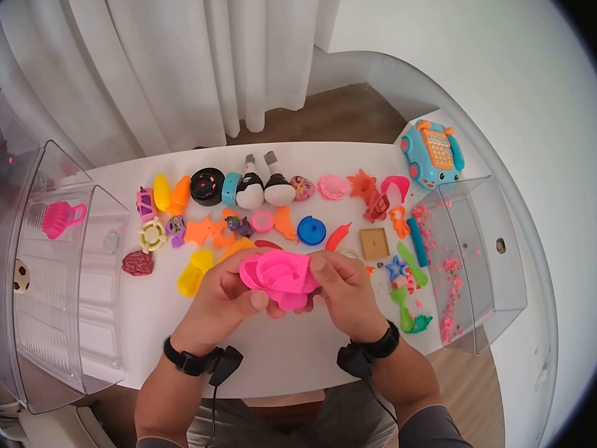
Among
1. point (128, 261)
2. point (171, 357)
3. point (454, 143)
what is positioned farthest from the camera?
point (454, 143)

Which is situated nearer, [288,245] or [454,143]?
[288,245]

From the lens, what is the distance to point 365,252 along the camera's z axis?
1.313 feet

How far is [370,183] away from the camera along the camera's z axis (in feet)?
1.445

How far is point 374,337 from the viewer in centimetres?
25.9

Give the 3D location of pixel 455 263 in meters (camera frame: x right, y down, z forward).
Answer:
(0.340, 0.085, 0.403)

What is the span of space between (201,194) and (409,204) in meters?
0.413

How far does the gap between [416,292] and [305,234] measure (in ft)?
0.818

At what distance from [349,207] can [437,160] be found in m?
0.232

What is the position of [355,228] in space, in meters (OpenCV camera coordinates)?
(0.104, 0.008, 0.406)

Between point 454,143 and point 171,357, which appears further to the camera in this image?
point 454,143

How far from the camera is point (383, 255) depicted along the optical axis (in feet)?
1.328

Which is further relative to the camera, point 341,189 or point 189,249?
point 341,189

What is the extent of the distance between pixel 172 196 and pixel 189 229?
70 millimetres

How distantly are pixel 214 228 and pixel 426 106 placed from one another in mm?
1621

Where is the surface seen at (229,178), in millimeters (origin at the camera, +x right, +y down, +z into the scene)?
(-113, -75, 363)

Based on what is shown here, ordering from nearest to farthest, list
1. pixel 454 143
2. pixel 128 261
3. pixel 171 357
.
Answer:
pixel 171 357
pixel 128 261
pixel 454 143

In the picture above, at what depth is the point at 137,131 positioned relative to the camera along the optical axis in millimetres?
626

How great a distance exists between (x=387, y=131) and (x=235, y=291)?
4.860 feet

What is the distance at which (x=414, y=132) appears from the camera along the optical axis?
454mm

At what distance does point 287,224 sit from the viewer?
1.298 ft

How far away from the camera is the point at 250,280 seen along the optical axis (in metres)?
0.228

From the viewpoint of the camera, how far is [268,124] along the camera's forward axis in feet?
3.992
